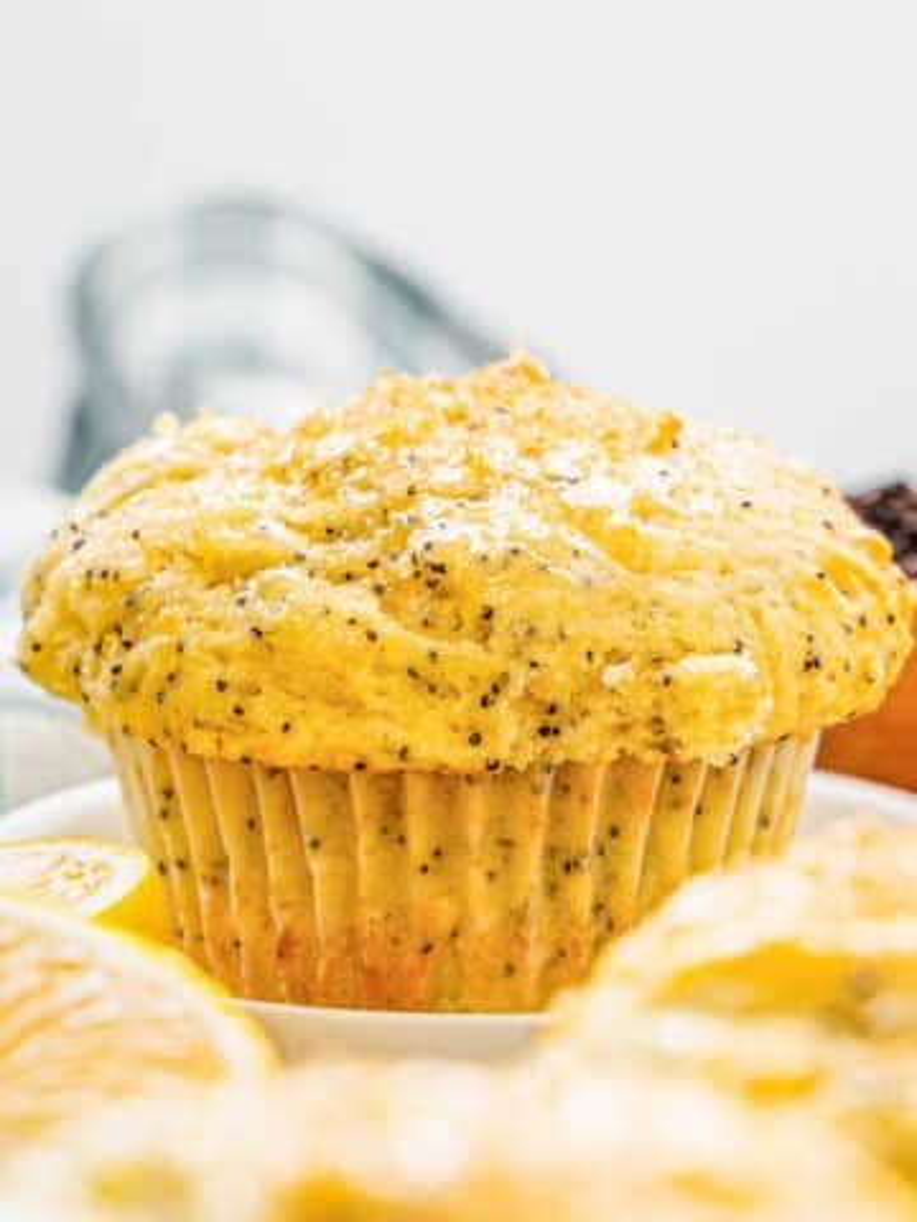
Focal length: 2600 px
Query: Quick one: depth of the fluted paper cupcake liner? A rough figure will do. Reply in plain English.
Result: 25 centimetres, roughly.
